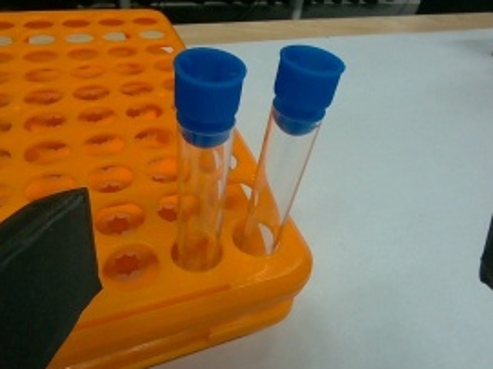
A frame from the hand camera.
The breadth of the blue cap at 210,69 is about 1.4 cm.
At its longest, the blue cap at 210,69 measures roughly 2.3 cm.
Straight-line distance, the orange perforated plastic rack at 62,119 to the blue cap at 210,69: 12.4 cm.
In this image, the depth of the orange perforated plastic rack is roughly 18.7 cm.
